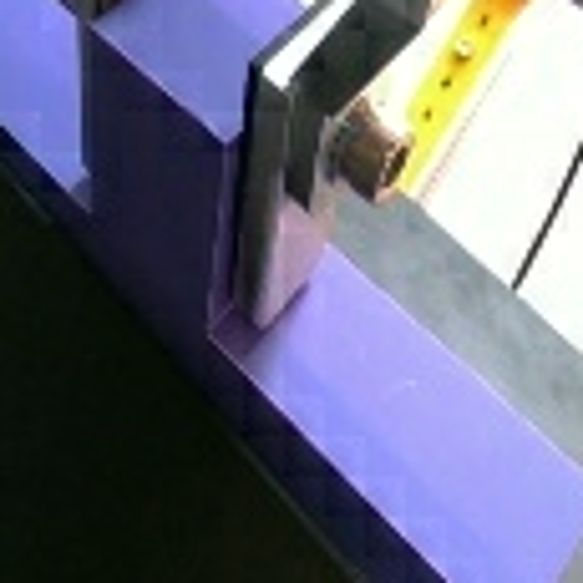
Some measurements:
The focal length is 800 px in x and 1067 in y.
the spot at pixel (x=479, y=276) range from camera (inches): 19.1
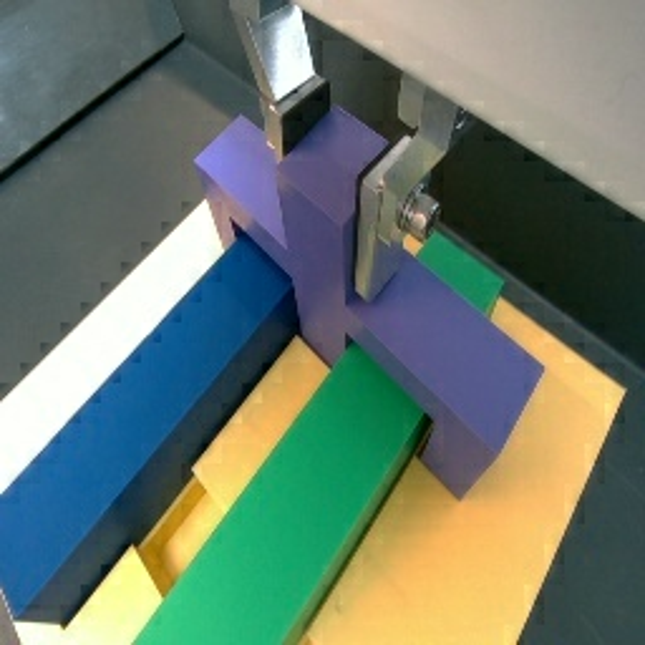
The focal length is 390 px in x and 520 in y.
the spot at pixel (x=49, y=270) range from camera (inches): 12.1
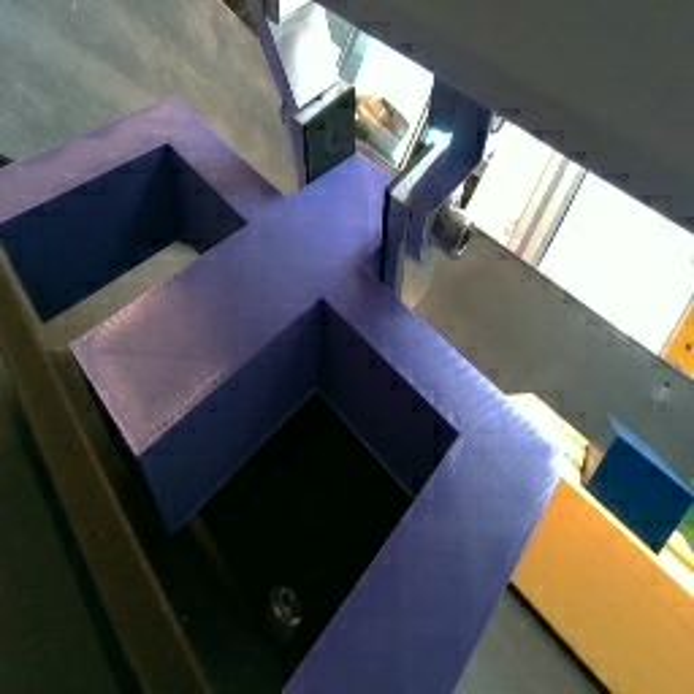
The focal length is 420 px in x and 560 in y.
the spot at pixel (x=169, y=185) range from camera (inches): 8.1
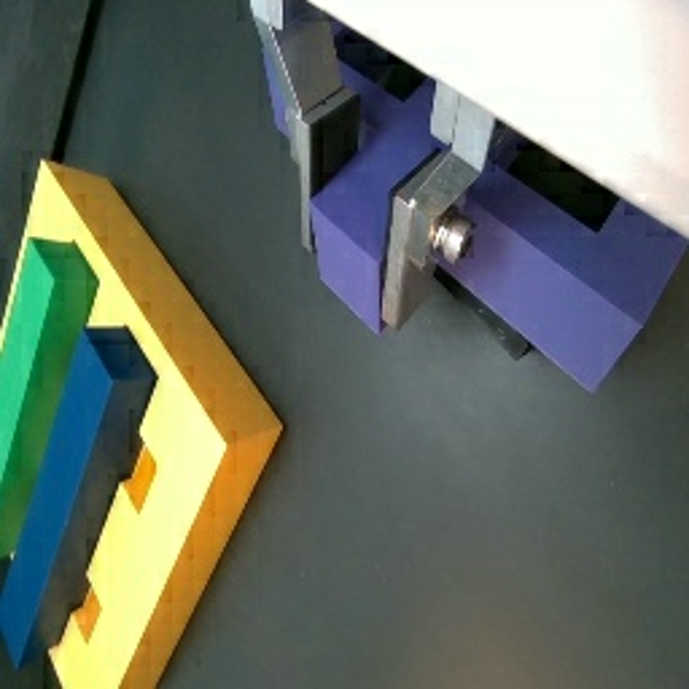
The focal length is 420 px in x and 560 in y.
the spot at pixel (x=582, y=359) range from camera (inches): 5.1
